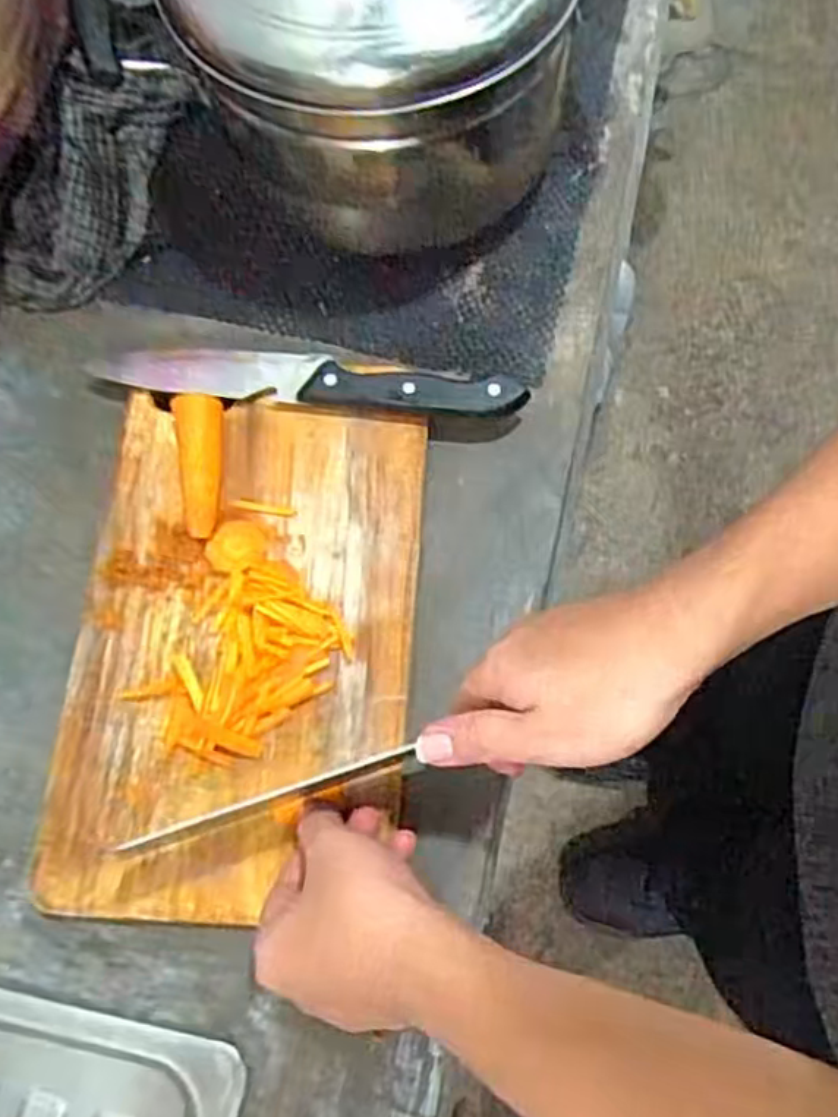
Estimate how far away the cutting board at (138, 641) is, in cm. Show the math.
Endpoints: (275, 406), (201, 927)
Actual size ≈ 28.9 cm
Size in the image = √((275 - 201)² + (927 - 406)²) = 526 px
Focal length ≈ 900 px
Depth = focal length × actual size / size in the image = 900 × 28.9 / 526 = 49.4 cm
